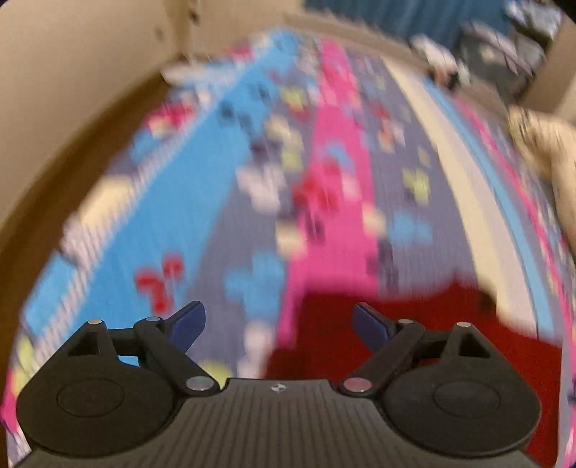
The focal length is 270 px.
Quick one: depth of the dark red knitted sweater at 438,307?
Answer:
Around 288 mm.
